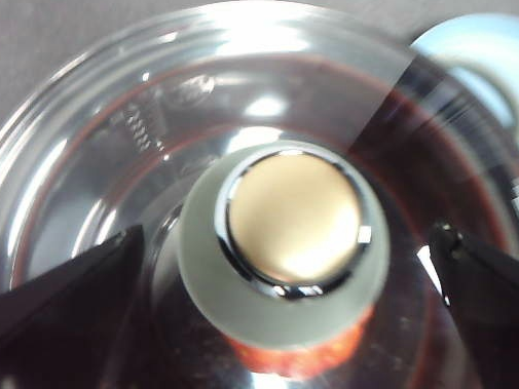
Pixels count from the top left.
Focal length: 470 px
### From the camera, how far is the lid located at 103,153? Roughly is fine. Don't use digits.
nine inches

### Can you confirm the lid located at 103,153 lies to the right of the end effector? (yes/no)
no

